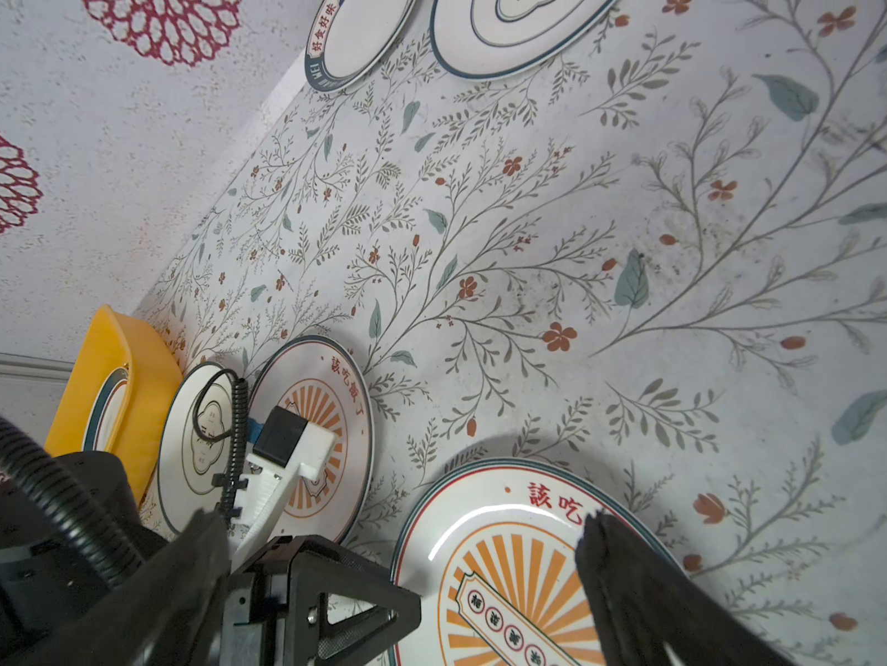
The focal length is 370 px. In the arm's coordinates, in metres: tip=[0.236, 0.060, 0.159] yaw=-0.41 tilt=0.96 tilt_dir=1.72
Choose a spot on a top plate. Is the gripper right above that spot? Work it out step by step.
Top plate: at (494, 38)
Where the gripper would land: (562, 487)
Offset right in the picture ≈ -0.016 m
Offset up in the picture ≈ 0.321 m
Picture right, in the arm's axes = (cos(yaw), sin(yaw)) = (cos(-0.41), sin(-0.41)) = (0.917, -0.399)
Picture up, in the arm's axes = (-sin(yaw), cos(yaw)) = (0.399, 0.917)
Move = offset right · picture right + offset up · picture up = -0.016 · (0.917, -0.399) + 0.321 · (0.399, 0.917) = (0.113, 0.301) m
Target = tip + move = (0.236, 0.060) + (0.113, 0.301) = (0.349, 0.361) m
Length of the move = √(0.113² + 0.301²) = 0.322 m
Lined up (within 0.02 m)? 0.322 ≥ 0.02, so no
